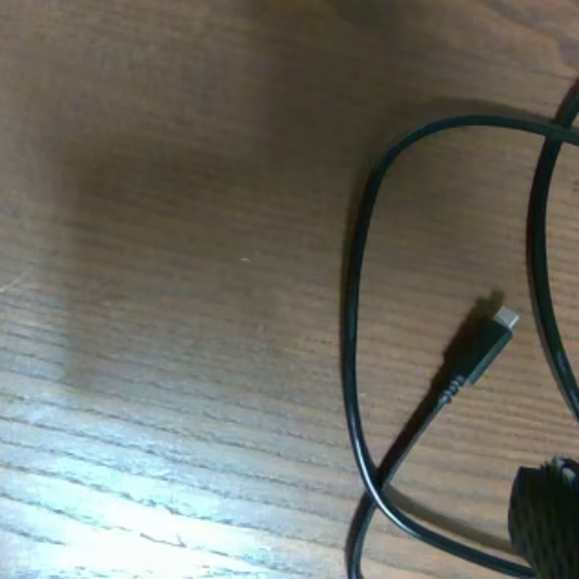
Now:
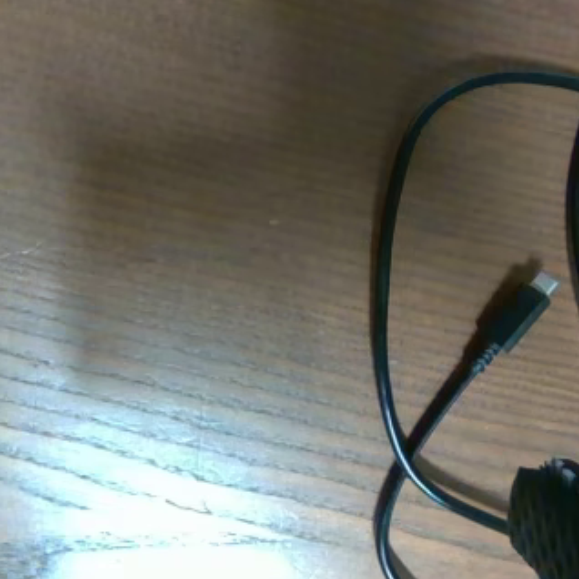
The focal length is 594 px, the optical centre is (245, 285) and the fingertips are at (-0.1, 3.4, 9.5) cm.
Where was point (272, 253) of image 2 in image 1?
[243, 290]
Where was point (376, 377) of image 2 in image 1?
[346, 409]
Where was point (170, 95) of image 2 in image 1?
[143, 137]
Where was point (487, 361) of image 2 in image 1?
[453, 392]
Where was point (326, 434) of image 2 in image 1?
[298, 466]
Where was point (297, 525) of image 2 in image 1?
[270, 556]
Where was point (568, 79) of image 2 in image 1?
[525, 121]
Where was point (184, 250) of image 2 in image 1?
[157, 288]
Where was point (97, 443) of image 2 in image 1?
[72, 477]
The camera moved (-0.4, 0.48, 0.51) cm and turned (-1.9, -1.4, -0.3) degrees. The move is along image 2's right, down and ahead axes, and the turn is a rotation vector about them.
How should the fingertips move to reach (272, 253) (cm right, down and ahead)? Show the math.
In image 1: (243, 290)
Lens distortion: small
With the camera's turn undone = (243, 290) rotated by (1.9, 1.4, 0.3) degrees = (258, 270)
Shift in y = 270 − 253 = 17 px
Pixels from centre = 270 − 285 = -15 px
Depth = (focal length × move down − pixels from centre × move ahead) ÷ shift = (594 × 0.48 − (-15) × 0.51) ÷ 17 = (285.12 − (-7.65)) ÷ 17 = 292.77 ÷ 17 = 17.2 cm
Right of the camera = (x − centre x) × depth ÷ focal length = (272 − 245) × 17.2 ÷ 594 = 0.8 cm
Down from the camera = (y − centre y) × depth ÷ focal length = (253 − 285) × 17.2 ÷ 594 = -0.9 cm
From the fingertips = (right, down, depth) − fingertips = (0.8, -0.9, 17.2) − (-0.1, 3.4, 9.5) = (0.9, -4.3, 7.7) cm
Between the fingers? no
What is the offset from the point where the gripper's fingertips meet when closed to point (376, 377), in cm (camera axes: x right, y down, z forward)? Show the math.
In image 1: (346, 409)
Lens distortion: small
With the camera's turn undone = (346, 409) rotated by (1.9, 1.4, 0.3) degrees = (360, 390)
Shift in x = 360 − 376 = -16 px
Pixels from centre = 360 − 245 = 115 px
Depth = (focal length × move right − pixels from centre × move ahead) ÷ shift = (594 × (-0.4) − 115 × 0.51) ÷ (-16) = (-237.6 − 58.65) ÷ (-16) = -296.25 ÷ (-16) = 18.5 cm
Right of the camera = (x − centre x) × depth ÷ focal length = (376 − 245) × 18.5 ÷ 594 = 4.1 cm
Down from the camera = (y − centre y) × depth ÷ focal length = (377 − 285) × 18.5 ÷ 594 = 2.9 cm
From the fingertips = (right, down, depth) − fingertips = (4.1, 2.9, 18.5) − (-0.1, 3.4, 9.5) = (4.2, -0.5, 9.0) cm
Between the fingers? no
